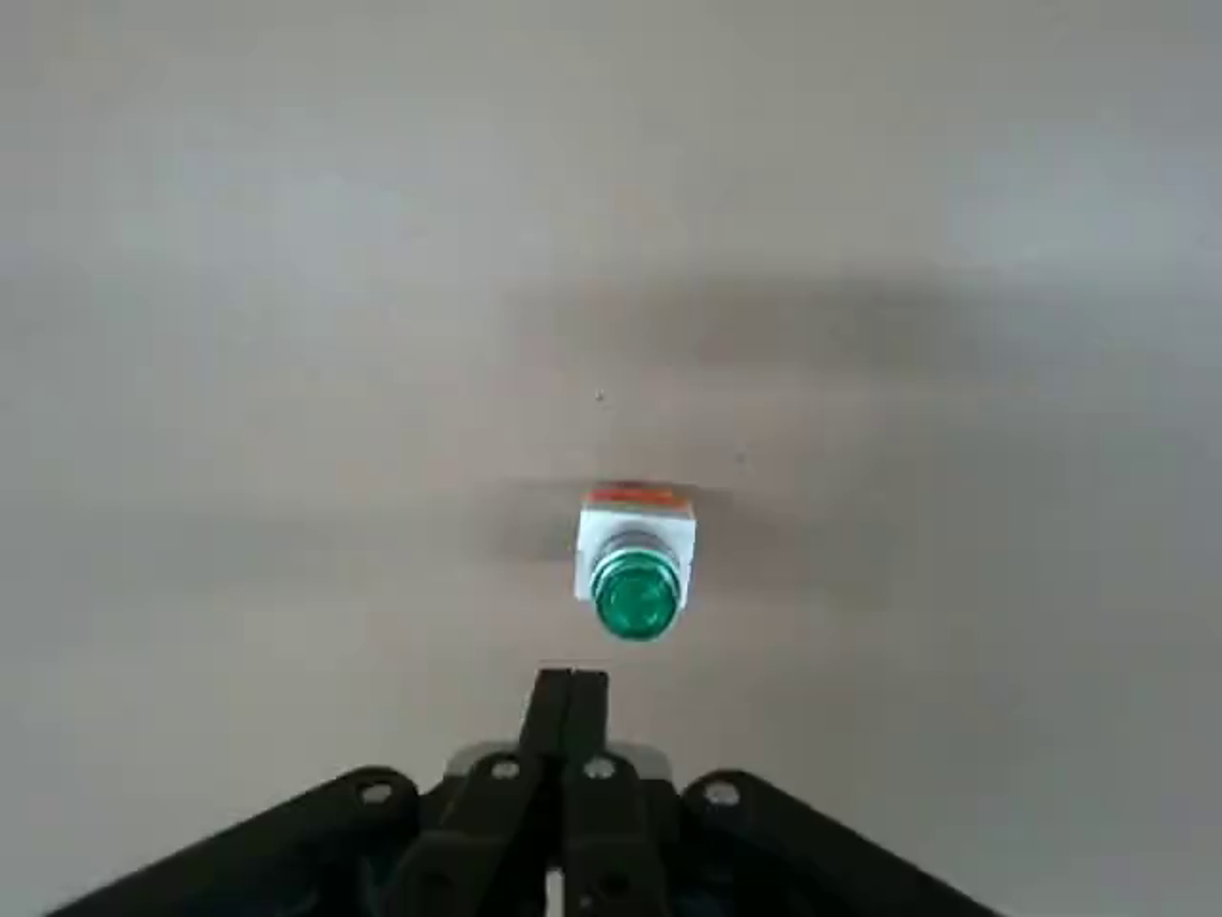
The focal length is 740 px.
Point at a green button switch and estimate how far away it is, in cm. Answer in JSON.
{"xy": [634, 587], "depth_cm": 20.8}
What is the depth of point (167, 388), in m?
0.268
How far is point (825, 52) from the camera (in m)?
0.240
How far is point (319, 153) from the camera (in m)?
0.248
